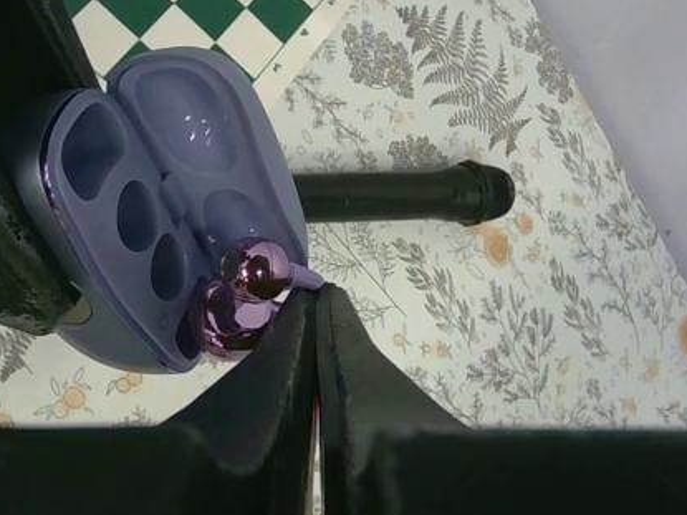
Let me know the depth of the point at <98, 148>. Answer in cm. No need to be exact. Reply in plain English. Seen from the camera, the point at <98, 148> lies at a depth of 12 centimeters.
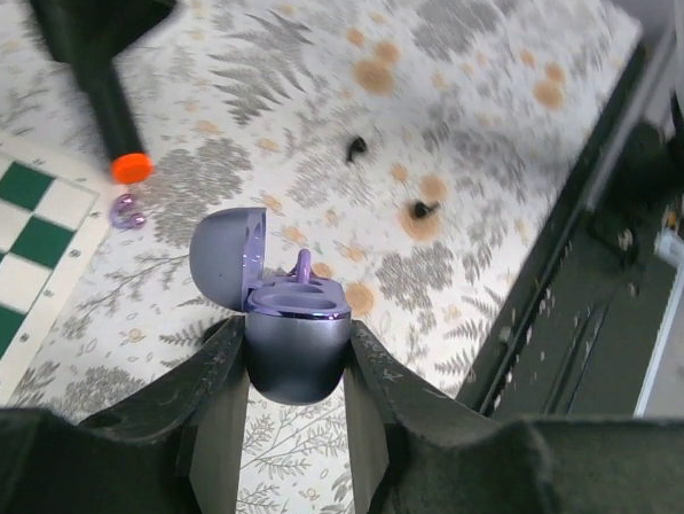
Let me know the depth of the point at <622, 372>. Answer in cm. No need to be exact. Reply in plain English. Seen from the camera, the point at <622, 372> lies at a depth of 48 centimeters.
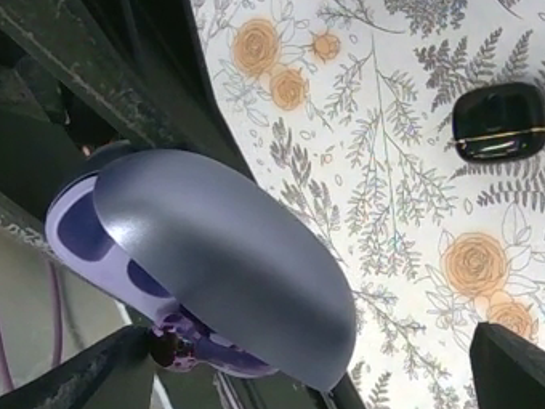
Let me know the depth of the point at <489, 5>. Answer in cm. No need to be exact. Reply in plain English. Seen from the camera, the point at <489, 5> lies at a depth of 41 centimeters.
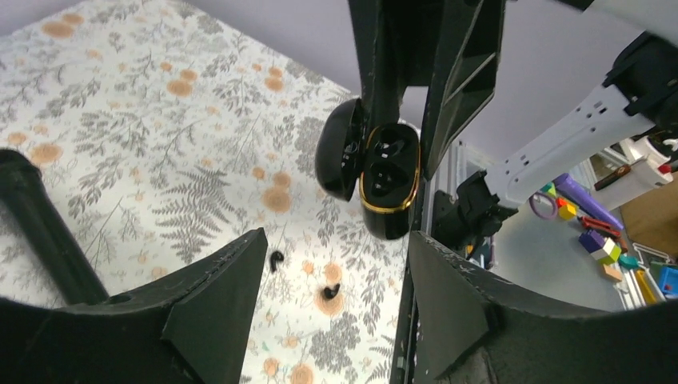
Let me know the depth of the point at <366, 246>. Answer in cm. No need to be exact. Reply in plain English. Seen from the camera, the point at <366, 246> lies at a depth of 56 centimeters.
